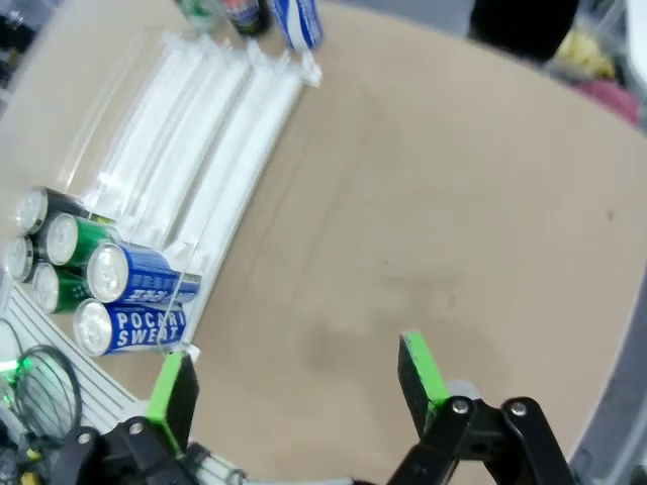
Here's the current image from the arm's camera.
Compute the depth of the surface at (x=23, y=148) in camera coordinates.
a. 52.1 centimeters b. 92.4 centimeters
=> a
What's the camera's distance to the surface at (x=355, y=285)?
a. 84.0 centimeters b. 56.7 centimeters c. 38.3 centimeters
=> c
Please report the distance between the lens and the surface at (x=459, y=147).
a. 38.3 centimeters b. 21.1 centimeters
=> a
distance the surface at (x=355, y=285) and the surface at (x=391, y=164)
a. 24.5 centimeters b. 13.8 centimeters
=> b
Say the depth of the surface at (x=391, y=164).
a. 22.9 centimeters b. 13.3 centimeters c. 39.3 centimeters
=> c
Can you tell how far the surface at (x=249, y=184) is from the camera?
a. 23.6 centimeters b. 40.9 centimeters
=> b
